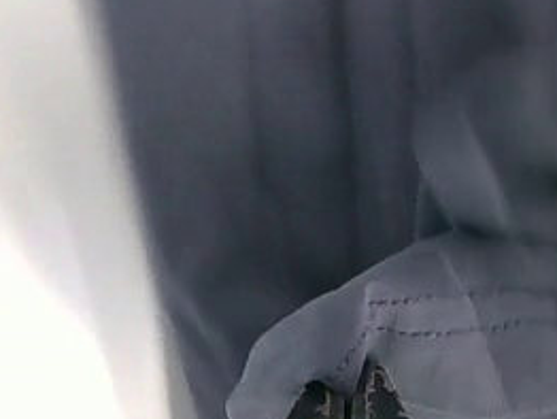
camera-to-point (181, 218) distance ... 211 mm
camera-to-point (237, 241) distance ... 217 mm
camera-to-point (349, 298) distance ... 146 mm
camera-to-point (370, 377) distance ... 132 mm
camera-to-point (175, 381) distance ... 226 mm
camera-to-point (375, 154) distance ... 226 mm
